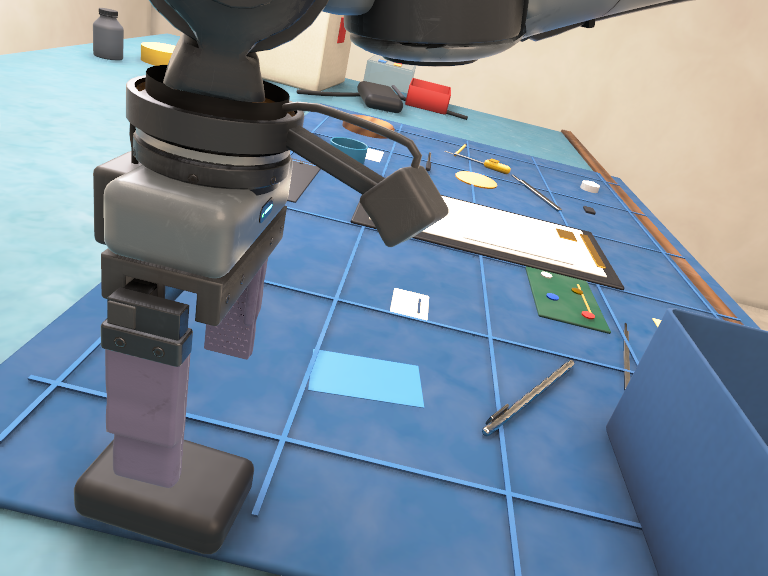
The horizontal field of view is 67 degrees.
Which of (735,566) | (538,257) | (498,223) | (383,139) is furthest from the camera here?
(383,139)

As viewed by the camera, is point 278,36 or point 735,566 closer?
point 278,36

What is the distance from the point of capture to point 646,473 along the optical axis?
43.5 centimetres

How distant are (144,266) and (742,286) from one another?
133.19 inches

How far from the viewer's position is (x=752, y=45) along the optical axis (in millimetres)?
2498

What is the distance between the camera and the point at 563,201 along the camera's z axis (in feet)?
3.849

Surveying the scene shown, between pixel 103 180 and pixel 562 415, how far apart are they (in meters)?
0.433

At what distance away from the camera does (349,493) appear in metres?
0.396

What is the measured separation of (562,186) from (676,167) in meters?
1.817

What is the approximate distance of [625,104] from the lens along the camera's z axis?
265.6 cm

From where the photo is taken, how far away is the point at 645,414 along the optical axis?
458 millimetres

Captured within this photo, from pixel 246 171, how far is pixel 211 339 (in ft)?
0.509

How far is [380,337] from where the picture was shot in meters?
0.577

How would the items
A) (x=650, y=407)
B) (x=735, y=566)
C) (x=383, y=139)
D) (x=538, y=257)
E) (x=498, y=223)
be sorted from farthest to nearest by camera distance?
(x=383, y=139) > (x=498, y=223) > (x=538, y=257) > (x=650, y=407) > (x=735, y=566)

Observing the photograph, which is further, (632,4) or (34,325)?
(34,325)

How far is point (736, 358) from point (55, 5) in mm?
2353

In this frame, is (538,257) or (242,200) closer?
(242,200)

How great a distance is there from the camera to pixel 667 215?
2.865m

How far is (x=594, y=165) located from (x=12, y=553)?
5.051 feet

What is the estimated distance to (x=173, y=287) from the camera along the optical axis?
0.735 feet

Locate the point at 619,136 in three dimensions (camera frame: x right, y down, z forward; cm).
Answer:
(110.7, -71.2, 272.1)

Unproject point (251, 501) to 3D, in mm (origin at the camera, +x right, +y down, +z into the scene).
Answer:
(-85, 137, 372)

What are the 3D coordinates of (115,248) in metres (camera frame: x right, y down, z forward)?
(-0.102, -0.015, 0.219)
